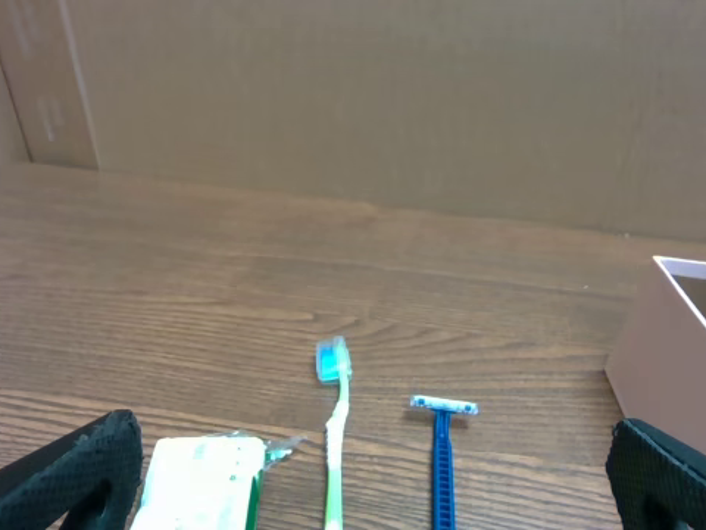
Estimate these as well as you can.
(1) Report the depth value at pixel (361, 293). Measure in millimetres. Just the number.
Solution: 439
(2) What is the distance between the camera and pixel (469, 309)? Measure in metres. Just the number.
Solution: 0.427
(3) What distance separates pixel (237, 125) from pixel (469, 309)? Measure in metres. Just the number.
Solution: 0.365
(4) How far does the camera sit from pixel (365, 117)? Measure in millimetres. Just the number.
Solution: 563
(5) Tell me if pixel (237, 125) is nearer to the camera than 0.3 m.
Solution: no
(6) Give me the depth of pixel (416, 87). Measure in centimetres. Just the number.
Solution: 53.7
